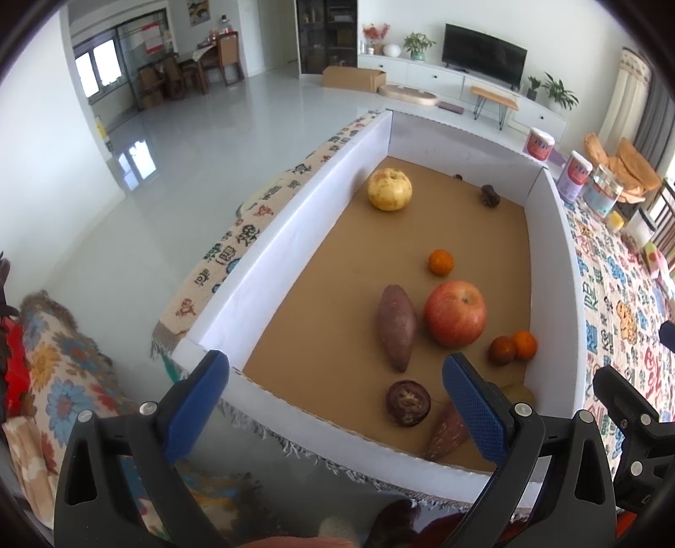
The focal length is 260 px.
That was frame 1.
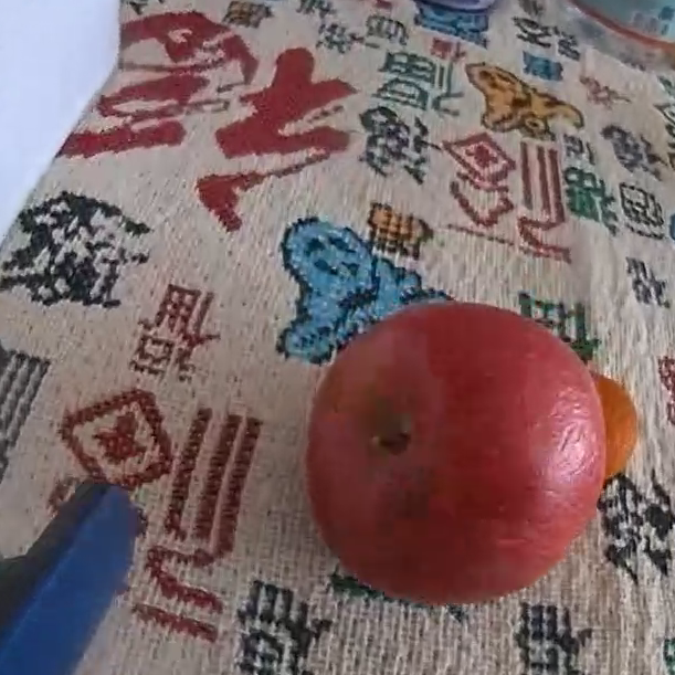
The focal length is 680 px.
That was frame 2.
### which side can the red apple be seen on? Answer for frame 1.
right

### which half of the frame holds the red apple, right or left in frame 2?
right

